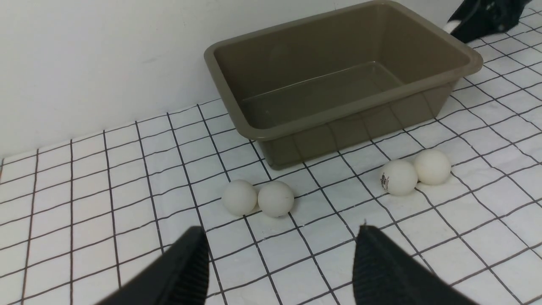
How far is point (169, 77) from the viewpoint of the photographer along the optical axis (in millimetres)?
563

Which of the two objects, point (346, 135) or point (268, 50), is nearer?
point (346, 135)

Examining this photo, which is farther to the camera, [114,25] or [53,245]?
[114,25]

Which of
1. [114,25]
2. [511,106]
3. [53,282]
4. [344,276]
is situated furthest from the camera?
[511,106]

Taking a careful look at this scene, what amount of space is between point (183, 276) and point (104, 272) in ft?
1.21

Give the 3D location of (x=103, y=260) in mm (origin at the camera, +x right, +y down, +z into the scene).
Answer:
(-183, 112, 417)

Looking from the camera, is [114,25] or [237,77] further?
[237,77]

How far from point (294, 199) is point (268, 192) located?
3.1 centimetres

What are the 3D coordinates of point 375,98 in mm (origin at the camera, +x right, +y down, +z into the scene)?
(114, -66, 424)

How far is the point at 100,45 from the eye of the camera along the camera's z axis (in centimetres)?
50.0

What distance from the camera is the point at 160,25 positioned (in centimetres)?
50.9

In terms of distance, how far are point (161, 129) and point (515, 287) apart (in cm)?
47.8

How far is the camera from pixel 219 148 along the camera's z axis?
530mm

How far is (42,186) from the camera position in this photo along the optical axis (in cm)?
51.1

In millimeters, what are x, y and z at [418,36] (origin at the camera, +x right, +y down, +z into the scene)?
(198, -165, 521)

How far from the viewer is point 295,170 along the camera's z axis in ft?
1.59

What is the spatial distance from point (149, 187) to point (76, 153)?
0.15m

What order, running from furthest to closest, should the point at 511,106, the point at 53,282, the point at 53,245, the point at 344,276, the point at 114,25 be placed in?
the point at 511,106 > the point at 114,25 > the point at 53,245 > the point at 53,282 > the point at 344,276

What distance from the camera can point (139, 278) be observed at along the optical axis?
0.276ft

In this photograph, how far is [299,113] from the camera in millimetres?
555

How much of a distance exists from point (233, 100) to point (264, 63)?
0.472 feet

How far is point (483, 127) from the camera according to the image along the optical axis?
51.4 centimetres

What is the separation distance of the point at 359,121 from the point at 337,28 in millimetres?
192
